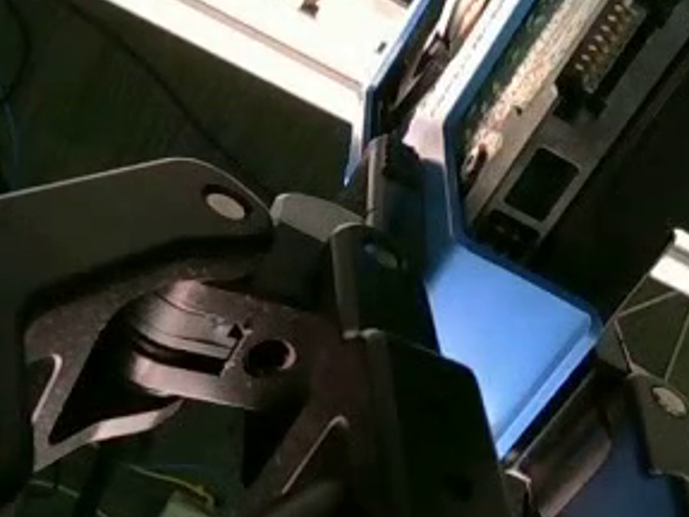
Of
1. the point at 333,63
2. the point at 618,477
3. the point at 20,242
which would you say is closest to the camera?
the point at 20,242

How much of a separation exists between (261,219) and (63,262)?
2.8cm

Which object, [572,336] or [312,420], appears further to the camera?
[572,336]

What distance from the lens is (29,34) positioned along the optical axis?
1.302 metres

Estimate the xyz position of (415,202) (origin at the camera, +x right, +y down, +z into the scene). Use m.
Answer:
(0.011, -0.008, 0.144)

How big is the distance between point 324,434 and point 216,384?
0.069ft

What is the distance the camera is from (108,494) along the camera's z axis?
5.445 feet

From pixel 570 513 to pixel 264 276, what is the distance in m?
0.050

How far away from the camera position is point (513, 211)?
0.125 metres

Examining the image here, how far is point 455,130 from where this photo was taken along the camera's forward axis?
0.513 feet

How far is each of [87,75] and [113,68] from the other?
1.54 inches

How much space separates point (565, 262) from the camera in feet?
0.410

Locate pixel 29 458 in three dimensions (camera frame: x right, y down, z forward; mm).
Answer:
(-24, 15, 72)

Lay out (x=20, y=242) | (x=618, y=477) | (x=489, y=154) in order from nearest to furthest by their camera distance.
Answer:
1. (x=20, y=242)
2. (x=618, y=477)
3. (x=489, y=154)

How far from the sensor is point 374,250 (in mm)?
119

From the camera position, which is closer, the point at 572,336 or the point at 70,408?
the point at 70,408

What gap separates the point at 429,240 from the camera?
0.132 meters

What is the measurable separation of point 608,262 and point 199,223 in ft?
0.177

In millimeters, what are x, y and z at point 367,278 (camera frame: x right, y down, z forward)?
(3, 2, 111)

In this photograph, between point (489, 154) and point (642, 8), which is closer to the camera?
point (642, 8)

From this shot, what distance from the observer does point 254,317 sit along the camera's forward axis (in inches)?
4.30

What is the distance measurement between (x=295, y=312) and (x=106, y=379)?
0.023 metres

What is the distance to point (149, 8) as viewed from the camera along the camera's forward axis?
1.438ft
